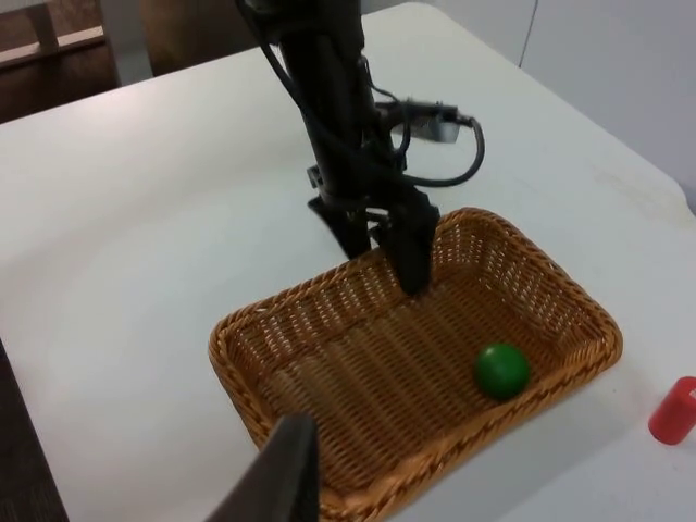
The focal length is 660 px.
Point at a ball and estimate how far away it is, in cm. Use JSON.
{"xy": [504, 369], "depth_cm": 52.6}
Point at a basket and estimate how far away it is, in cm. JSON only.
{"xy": [326, 327], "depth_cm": 57.7}
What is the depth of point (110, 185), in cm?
71.7
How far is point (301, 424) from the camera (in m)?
0.109
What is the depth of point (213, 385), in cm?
55.9
